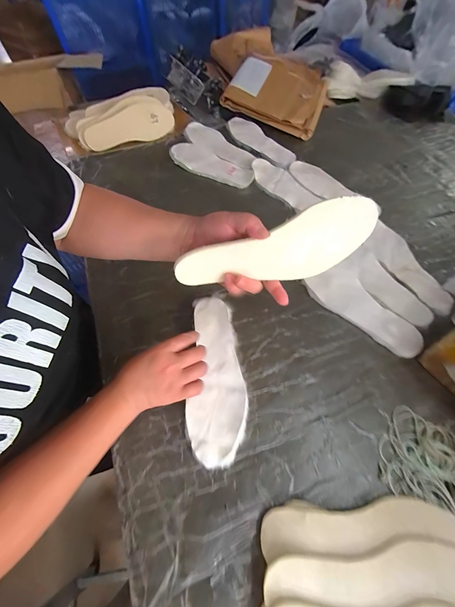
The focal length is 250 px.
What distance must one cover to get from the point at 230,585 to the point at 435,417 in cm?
37.4

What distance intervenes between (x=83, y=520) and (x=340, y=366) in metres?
1.097

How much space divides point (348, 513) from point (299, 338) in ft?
0.821

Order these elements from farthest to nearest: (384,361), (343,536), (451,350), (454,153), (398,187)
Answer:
(454,153) > (398,187) > (384,361) > (451,350) > (343,536)

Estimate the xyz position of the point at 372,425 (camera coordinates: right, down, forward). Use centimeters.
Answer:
(22.7, 19.1, 39.4)

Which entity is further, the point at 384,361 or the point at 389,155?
the point at 389,155

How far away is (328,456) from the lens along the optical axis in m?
0.373

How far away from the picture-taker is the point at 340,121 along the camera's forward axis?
2.773 feet

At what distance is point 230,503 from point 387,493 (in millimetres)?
218

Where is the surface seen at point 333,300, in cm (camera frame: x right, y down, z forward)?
(20.9, -0.6, 49.3)

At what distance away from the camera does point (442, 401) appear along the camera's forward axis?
41.2 cm

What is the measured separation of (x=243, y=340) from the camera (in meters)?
0.463

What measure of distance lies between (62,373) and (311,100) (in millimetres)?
996

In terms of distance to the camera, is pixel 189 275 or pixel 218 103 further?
pixel 218 103

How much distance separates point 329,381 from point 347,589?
241 millimetres

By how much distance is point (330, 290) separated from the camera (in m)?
0.501

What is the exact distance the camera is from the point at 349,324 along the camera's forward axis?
0.475m

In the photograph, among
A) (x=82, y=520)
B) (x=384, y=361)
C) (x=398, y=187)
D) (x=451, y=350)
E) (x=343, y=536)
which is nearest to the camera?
(x=343, y=536)

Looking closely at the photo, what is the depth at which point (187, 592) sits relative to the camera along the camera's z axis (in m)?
0.296

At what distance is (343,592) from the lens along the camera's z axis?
280 mm

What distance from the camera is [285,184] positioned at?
0.644 m

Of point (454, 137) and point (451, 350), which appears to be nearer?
point (451, 350)

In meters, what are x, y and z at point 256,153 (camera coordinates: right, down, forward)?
(0.081, -0.424, 0.711)
